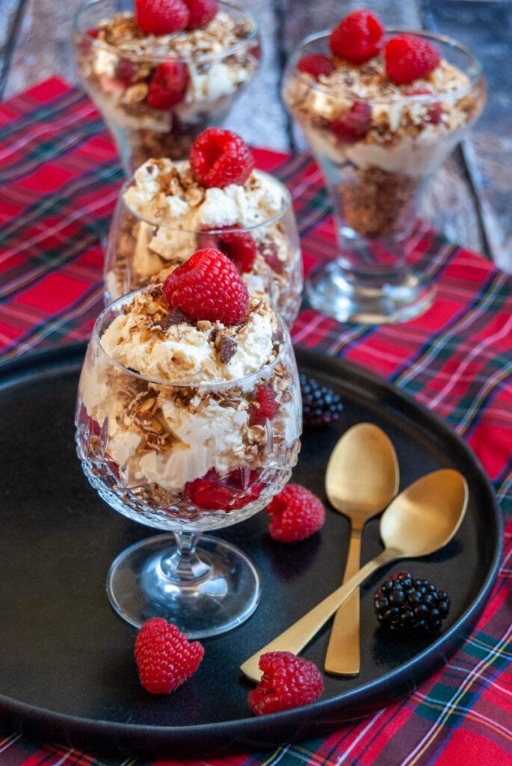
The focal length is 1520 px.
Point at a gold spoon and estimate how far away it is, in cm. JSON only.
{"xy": [357, 501], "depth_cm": 64.7}
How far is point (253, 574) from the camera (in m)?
0.613
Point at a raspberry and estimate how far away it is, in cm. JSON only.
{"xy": [207, 288], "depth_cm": 53.5}
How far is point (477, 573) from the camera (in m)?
0.615
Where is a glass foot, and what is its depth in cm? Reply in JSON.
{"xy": [184, 598], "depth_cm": 60.5}
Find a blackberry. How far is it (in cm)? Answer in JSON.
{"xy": [410, 605], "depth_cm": 57.4}
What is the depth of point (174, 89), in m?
0.792
